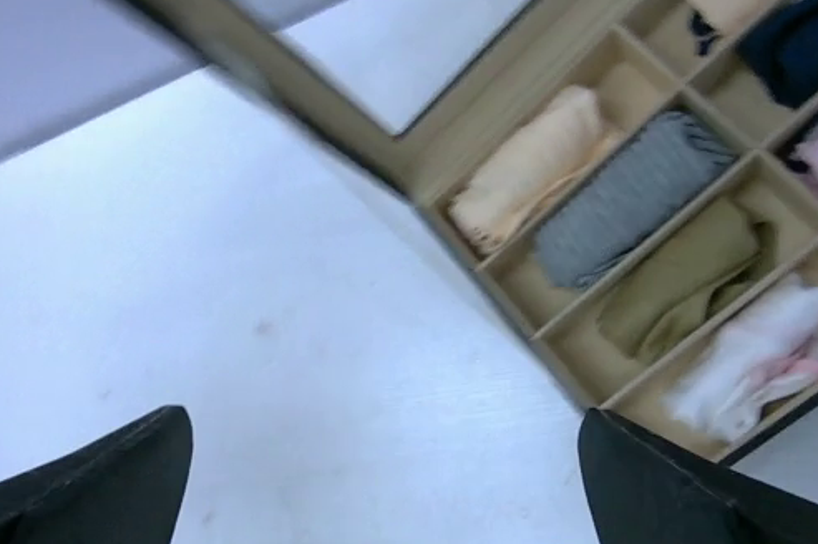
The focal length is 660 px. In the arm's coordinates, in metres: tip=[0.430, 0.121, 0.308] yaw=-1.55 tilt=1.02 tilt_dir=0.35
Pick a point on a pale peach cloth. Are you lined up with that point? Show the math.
Pale peach cloth: at (566, 140)
Where the gripper would land if lowered straight down: (594, 383)
Error right in the picture ≈ -0.011 m
Error up in the picture ≈ 0.152 m
Picture right, in the arm's axes = (cos(yaw), sin(yaw)) = (cos(-1.55), sin(-1.55)) = (0.021, -1.000)
Picture up, in the arm's axes = (-sin(yaw), cos(yaw)) = (1.000, 0.021)
Move = error right × picture right + error up × picture up = -0.011 × (0.021, -1.000) + 0.152 × (1.000, 0.021) = (0.152, 0.014) m
New position = tip + move = (0.430, 0.121) + (0.152, 0.014) = (0.582, 0.135) m
Length of the move = √(0.152² + 0.014²) = 0.153 m
Lined up (within 0.02 m)? 0.153 ≥ 0.02, so no
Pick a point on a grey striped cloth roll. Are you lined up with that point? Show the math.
Grey striped cloth roll: at (674, 156)
Where the gripper would land if lowered straight down: (594, 383)
Error right in the picture ≈ 0.052 m
Error up in the picture ≈ 0.129 m
Picture right, in the arm's axes = (cos(yaw), sin(yaw)) = (cos(-1.55), sin(-1.55)) = (0.021, -1.000)
Picture up, in the arm's axes = (-sin(yaw), cos(yaw)) = (1.000, 0.021)
Move = error right × picture right + error up × picture up = 0.052 × (0.021, -1.000) + 0.129 × (1.000, 0.021) = (0.130, -0.049) m
New position = tip + move = (0.430, 0.121) + (0.130, -0.049) = (0.560, 0.072) m
Length of the move = √(0.130² + (-0.049)²) = 0.139 m
Lined up (within 0.02 m)? 0.139 ≥ 0.02, so no
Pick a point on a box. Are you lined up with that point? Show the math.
Box: at (604, 29)
Where the gripper would land if lowered straight down: (594, 383)
Error right in the picture ≈ 0.015 m
Error up in the picture ≈ 0.217 m
Picture right, in the arm's axes = (cos(yaw), sin(yaw)) = (cos(-1.55), sin(-1.55)) = (0.021, -1.000)
Picture up, in the arm's axes = (-sin(yaw), cos(yaw)) = (1.000, 0.021)
Move = error right × picture right + error up × picture up = 0.015 × (0.021, -1.000) + 0.217 × (1.000, 0.021) = (0.217, -0.010) m
New position = tip + move = (0.430, 0.121) + (0.217, -0.010) = (0.647, 0.111) m
Length of the move = √(0.217² + (-0.010)²) = 0.217 m
Lined up (within 0.02 m)? 0.217 ≥ 0.02, so no
